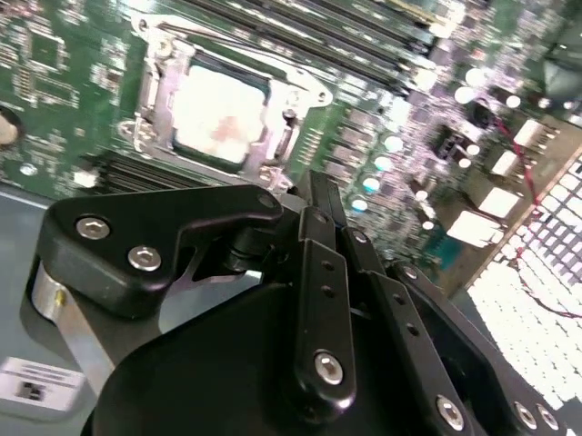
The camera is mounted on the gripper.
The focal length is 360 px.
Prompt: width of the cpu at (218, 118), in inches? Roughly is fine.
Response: 2 inches

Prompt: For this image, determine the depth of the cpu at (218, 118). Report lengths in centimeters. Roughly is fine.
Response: 19 centimeters

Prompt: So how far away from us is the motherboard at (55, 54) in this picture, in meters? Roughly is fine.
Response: 0.18 meters

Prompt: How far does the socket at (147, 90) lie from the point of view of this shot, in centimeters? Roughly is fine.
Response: 19 centimeters

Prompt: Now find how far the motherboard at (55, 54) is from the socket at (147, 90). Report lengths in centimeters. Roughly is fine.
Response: 5 centimeters

